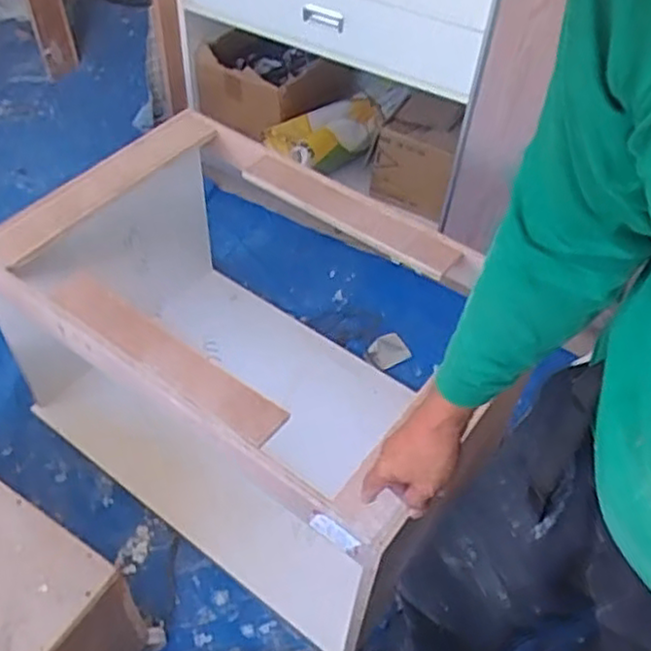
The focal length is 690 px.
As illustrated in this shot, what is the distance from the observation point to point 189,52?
182.4 centimetres

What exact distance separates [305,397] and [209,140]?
0.615 meters

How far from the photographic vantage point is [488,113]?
1498 mm

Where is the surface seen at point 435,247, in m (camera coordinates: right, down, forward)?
(0.192, -0.137, 1.224)

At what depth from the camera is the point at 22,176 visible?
2.055m

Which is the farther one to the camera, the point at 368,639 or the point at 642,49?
the point at 368,639

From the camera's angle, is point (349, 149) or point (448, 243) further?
point (349, 149)

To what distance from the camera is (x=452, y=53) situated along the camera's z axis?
5.591ft

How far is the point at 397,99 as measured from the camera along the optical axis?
1.838 metres

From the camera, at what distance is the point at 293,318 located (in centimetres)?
176.5

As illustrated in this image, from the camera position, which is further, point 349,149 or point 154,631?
point 349,149

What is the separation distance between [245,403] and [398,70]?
108.4 centimetres

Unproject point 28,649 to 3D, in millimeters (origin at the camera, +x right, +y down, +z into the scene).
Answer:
(-379, 414, 869)

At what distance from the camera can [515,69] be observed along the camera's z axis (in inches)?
55.10

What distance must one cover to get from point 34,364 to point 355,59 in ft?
3.445

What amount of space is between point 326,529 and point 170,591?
528mm

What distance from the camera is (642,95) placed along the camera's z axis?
26.7cm

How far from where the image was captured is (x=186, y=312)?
67.62 inches

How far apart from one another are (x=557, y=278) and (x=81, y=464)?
4.048 ft

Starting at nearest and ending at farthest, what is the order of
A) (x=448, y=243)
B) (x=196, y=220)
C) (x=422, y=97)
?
(x=448, y=243), (x=196, y=220), (x=422, y=97)

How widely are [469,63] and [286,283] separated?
712mm

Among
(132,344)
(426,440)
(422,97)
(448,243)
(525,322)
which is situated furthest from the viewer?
(422,97)

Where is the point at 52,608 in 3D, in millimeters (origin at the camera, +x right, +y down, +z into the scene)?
(-362, 376, 904)
